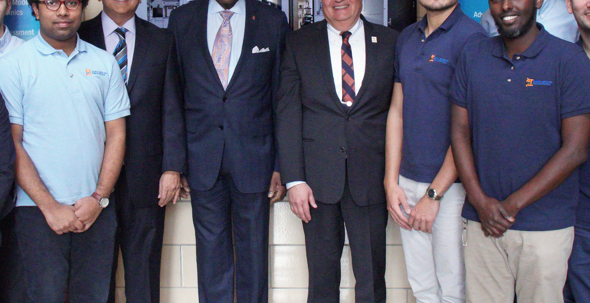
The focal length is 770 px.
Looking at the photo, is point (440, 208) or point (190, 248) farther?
point (190, 248)

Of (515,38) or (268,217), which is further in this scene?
(268,217)

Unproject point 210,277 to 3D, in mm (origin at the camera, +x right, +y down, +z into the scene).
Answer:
(-394, 587, 3544)

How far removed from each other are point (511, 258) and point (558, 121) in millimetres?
514

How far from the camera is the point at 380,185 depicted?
3.34m

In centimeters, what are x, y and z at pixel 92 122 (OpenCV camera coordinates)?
(-81, -11, 304)

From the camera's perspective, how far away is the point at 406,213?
127 inches

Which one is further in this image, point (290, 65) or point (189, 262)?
point (189, 262)

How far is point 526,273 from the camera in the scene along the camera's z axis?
2.73m

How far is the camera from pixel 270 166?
3502 millimetres

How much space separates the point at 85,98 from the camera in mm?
3021

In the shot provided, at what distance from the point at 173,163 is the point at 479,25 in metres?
1.44

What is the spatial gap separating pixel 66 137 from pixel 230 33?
36.9 inches

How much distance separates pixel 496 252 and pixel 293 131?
1.06 meters

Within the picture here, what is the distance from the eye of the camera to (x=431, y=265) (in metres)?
3.25

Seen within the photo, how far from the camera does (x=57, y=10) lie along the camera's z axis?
301 centimetres

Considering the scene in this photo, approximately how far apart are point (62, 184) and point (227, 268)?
92cm

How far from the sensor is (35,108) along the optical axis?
2.98 m

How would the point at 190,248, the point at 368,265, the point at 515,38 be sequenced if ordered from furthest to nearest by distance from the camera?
the point at 190,248, the point at 368,265, the point at 515,38

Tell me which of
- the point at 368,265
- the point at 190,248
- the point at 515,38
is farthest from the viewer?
the point at 190,248

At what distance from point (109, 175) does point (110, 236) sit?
27cm

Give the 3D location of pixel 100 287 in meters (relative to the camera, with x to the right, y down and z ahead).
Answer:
(-0.82, 0.57, 3.19)

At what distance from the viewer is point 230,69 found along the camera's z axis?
11.4ft
